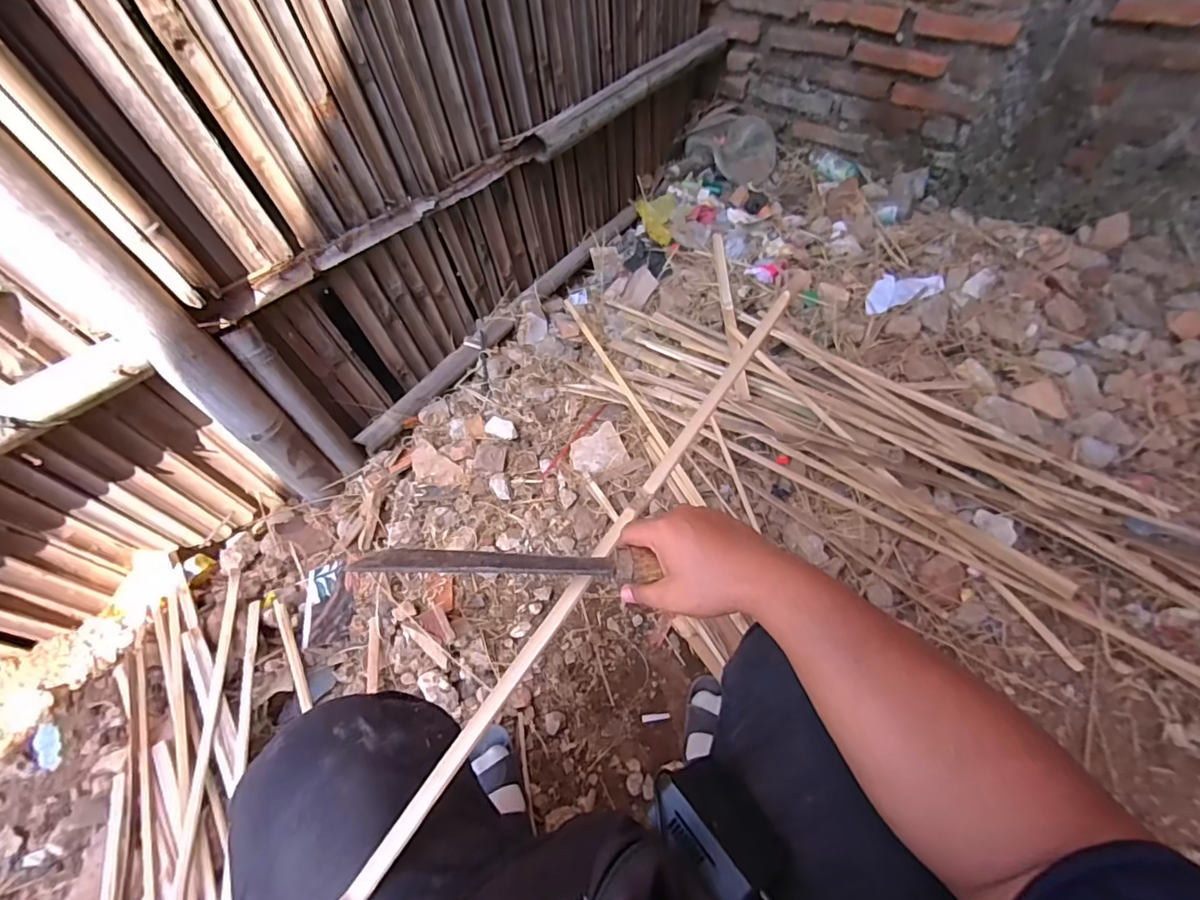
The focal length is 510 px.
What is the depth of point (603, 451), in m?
0.97
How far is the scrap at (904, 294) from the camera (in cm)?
115.6
